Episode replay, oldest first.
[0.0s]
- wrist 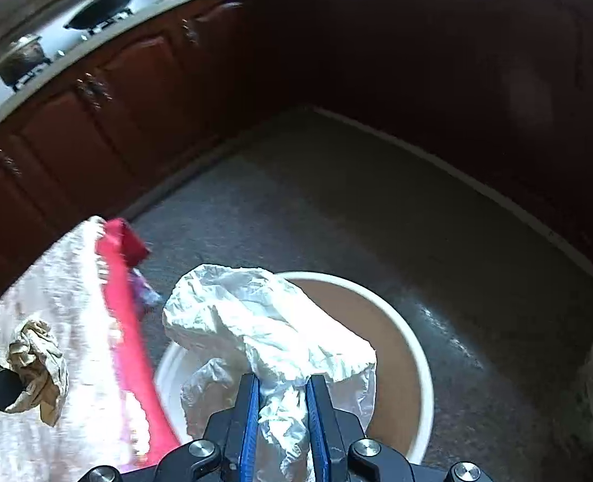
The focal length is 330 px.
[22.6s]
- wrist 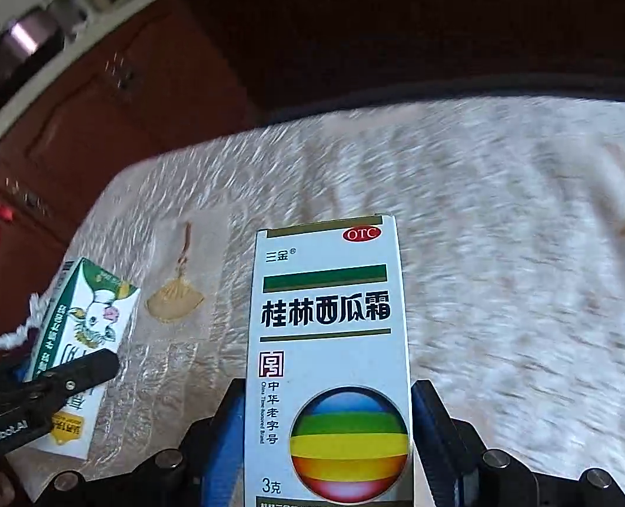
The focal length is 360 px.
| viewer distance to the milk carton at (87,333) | 16.6 cm |
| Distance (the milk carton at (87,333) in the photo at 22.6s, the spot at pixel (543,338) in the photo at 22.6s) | 24.3 cm |
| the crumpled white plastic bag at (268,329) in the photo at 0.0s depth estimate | 13.4 cm |
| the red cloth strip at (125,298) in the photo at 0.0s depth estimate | 32.5 cm |
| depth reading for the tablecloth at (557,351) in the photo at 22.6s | 15.1 cm |
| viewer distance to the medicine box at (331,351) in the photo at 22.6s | 10.5 cm |
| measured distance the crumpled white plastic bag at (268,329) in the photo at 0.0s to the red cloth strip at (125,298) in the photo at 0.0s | 26.2 cm |
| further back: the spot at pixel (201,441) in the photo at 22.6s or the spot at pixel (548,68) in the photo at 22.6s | the spot at pixel (548,68) in the photo at 22.6s |
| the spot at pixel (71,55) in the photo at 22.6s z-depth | 67.8 cm |
